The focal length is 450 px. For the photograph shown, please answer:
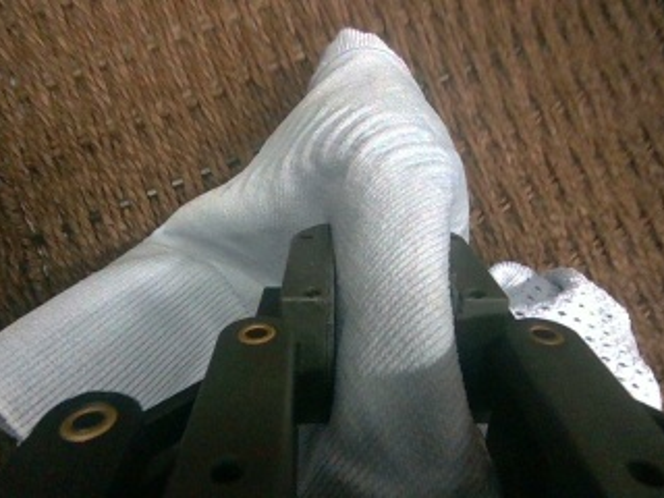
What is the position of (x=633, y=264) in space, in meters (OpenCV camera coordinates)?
(0.112, 0.006, 0.166)

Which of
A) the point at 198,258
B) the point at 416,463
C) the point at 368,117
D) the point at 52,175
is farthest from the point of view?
the point at 52,175

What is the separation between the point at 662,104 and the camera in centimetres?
17.4

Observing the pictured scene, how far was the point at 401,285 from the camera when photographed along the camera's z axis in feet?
0.260

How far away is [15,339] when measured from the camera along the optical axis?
0.099 metres

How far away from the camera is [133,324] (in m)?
0.114

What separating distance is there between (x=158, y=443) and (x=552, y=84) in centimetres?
17.9

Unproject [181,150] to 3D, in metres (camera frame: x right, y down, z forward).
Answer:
(-0.054, -0.035, 0.161)

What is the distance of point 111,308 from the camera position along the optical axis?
112 mm

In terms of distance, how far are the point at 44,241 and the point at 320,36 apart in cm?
12.3

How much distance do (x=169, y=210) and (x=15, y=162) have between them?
0.056 metres

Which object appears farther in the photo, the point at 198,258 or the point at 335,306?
the point at 198,258

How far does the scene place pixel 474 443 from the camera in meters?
0.070

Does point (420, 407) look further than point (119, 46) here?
No

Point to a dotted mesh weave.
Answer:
(582, 316)

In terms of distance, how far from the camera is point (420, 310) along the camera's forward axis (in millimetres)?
77

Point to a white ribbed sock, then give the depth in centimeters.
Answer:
(370, 164), 9.3 centimeters

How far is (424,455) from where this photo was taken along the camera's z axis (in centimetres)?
6.9

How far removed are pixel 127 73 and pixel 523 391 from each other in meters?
0.165
